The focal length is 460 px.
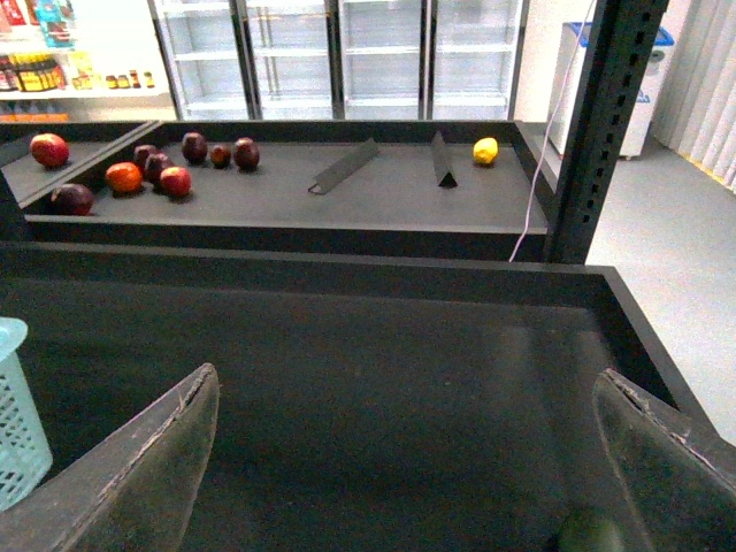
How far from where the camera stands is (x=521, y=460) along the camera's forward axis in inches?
21.08

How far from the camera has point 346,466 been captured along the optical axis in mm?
531

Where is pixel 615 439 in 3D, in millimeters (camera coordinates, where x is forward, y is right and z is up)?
(94, 51, -33)

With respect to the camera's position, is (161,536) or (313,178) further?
(313,178)

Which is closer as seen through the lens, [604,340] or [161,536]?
[161,536]

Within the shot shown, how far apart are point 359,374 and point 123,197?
91.8cm

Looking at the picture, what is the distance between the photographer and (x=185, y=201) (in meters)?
1.18

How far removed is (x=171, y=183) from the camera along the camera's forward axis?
1.20 m

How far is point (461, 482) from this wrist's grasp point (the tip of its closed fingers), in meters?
0.47

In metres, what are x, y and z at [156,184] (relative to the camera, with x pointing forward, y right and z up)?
(1.277, -0.594, 0.272)

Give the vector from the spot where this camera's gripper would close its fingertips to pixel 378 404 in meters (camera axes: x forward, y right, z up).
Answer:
(0.507, 0.006, -0.140)

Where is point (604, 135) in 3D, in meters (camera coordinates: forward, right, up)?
(0.646, 0.335, 0.208)

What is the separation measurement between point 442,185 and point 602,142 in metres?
0.60

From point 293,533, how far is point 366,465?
10.9cm

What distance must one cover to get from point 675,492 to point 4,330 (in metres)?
0.55

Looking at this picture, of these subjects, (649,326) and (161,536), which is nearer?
(161,536)

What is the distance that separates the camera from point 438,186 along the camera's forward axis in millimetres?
1227

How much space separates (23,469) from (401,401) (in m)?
0.43

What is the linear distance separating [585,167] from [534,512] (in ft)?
1.60

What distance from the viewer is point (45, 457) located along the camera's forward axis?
505mm

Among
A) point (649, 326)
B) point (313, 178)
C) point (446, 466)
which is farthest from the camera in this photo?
point (313, 178)

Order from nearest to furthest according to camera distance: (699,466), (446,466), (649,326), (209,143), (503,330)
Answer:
(699,466), (446,466), (649,326), (503,330), (209,143)

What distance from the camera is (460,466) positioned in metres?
0.53

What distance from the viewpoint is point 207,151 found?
59.78 inches

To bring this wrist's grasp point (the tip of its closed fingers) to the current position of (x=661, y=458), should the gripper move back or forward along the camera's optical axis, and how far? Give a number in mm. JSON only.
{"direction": "back", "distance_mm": 20}

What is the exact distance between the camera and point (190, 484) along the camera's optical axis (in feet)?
0.27

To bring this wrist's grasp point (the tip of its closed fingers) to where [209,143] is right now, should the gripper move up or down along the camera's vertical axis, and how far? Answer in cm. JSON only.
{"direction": "up", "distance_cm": 52.0}
